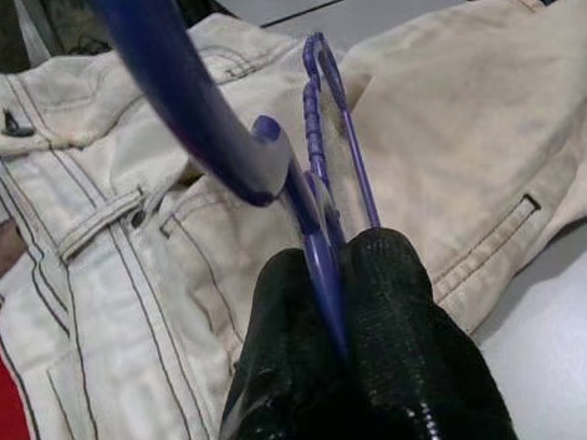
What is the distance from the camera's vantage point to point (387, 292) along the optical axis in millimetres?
70

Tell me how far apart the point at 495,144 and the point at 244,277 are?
0.426ft

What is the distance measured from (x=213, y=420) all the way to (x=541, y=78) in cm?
22.1

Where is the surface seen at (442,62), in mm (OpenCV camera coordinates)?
(81, -86, 271)

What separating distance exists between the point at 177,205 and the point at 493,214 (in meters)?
0.132

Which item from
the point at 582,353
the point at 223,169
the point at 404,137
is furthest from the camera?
the point at 404,137

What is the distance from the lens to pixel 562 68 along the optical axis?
0.252 m

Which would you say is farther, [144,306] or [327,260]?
[144,306]

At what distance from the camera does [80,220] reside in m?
0.235

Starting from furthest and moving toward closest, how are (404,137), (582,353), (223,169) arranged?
(404,137) > (582,353) > (223,169)

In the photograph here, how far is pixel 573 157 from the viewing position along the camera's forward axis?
23.4cm

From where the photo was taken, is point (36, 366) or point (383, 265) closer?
point (383, 265)

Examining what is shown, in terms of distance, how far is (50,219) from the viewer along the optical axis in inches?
9.48

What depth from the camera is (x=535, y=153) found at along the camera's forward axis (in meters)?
0.224

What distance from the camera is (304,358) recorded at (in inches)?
2.47

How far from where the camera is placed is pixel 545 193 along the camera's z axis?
8.52 inches

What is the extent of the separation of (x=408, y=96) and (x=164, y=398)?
0.189 meters

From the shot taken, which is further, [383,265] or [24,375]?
[24,375]

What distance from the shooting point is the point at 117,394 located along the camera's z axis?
6.08 inches

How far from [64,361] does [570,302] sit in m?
0.200

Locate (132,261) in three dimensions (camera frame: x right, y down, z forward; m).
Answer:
(-0.066, 0.017, 0.209)

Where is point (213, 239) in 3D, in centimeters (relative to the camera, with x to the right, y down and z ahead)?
(-3.2, 0.8, 20.5)
